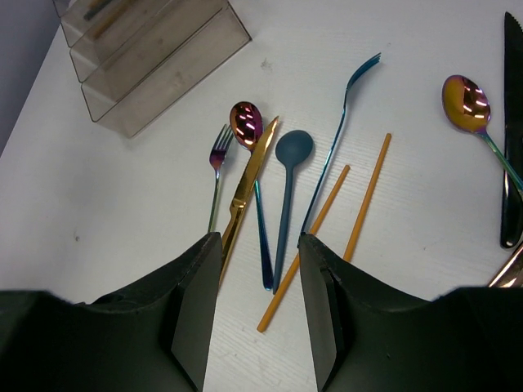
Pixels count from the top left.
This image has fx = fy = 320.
Suppose the picture is rotated 360 degrees. Which side of the gripper would the black knife located at x=513, y=122 then be on, right or left?
Answer: Right.
Looking from the camera, should the label 'the iridescent fork located at x=219, y=143 is on the right of the blue fork located at x=355, y=80' be rejected?
Answer: Yes.
With only rightward moves allowed in the camera's view, which of the black knife located at x=513, y=122 or the blue spoon located at x=292, y=149 should be moved to close the gap between them?
Answer: The blue spoon.
Would someone who claims the blue fork located at x=355, y=80 lies left of the image centre be mistaken?
Answer: Yes.
Reading the image line by line, starting at the top like a page of text, which of the iridescent fork located at x=219, y=143 or the blue fork located at x=355, y=80 comes later?
Answer: The iridescent fork.
Relative to the iridescent fork located at x=219, y=143, does the gripper go away from or toward it when sliding slightly left in the camera's view?
Answer: Toward.
